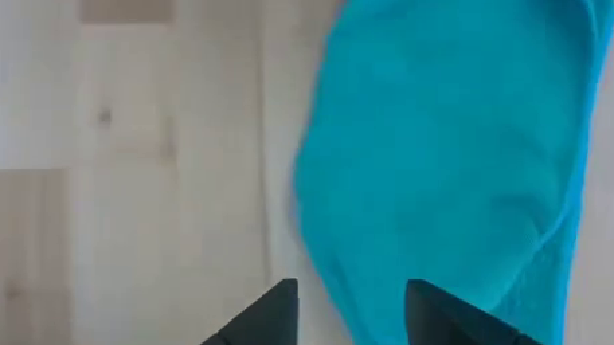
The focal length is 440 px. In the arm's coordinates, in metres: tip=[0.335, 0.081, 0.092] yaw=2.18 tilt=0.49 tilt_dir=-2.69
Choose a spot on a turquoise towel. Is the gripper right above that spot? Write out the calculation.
Turquoise towel: at (438, 179)
Spot straight below the gripper: (314, 283)
Offset right in the image ~ 0.064 m
Offset up in the image ~ 0.053 m
Image right, in the arm's axes = (cos(yaw), sin(yaw)) = (cos(2.18), sin(2.18)) = (-0.572, 0.820)
Image up, in the arm's axes = (-sin(yaw), cos(yaw)) = (-0.820, -0.572)
Move = offset right * image right + offset up * image up = 0.064 * (-0.572, 0.820) + 0.053 * (-0.820, -0.572) = (-0.080, 0.022) m
Target = tip + move = (0.335, 0.081) + (-0.080, 0.022) = (0.255, 0.103) m
Distance to move = sqrt((-0.080)**2 + 0.022**2) = 0.083 m
Lined up (within 0.02 m)? 0.083 >= 0.02, so no
